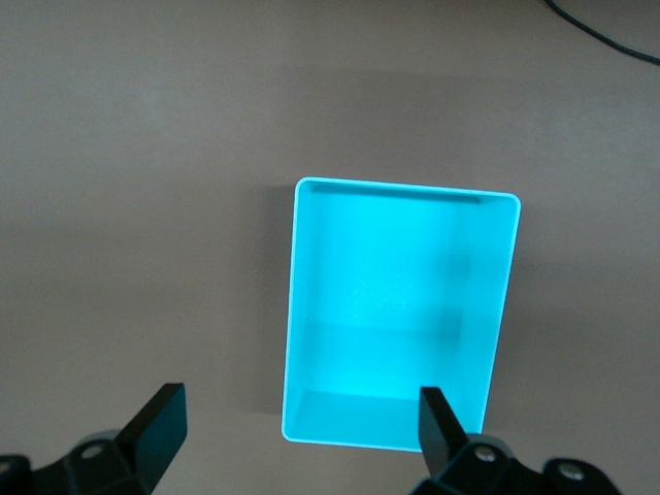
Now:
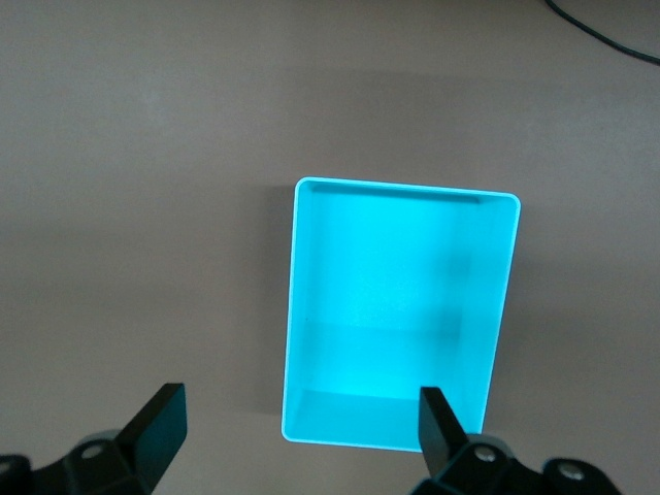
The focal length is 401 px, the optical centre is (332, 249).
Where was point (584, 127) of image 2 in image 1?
[584, 127]
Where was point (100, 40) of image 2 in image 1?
[100, 40]
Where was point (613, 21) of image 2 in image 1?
[613, 21]
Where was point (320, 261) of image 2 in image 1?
[320, 261]
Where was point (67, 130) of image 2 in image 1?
[67, 130]
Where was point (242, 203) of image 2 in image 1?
[243, 203]
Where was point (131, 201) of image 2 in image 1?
[131, 201]
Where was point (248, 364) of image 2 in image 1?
[248, 364]
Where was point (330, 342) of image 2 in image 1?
[330, 342]
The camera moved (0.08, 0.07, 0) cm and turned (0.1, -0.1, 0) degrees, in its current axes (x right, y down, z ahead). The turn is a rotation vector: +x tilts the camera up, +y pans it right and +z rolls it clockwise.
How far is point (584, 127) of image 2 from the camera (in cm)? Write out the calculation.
In image 1: (584, 127)
Lens distortion: small
Corrected for the turn = (584, 127) rotated by (-0.1, 0.1, 0) degrees = (585, 128)
Disparity in x = 585 - 584 = 1 px, too small to triangulate
Depth by eye ≈ 49.5 cm
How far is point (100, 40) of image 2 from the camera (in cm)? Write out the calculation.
In image 1: (100, 40)
Lens distortion: small
Corrected for the turn = (100, 40) rotated by (-0.1, 0.1, 0) degrees = (101, 41)
Disparity in x = 101 - 100 = 1 px, too small to triangulate
Depth by eye ≈ 49.5 cm
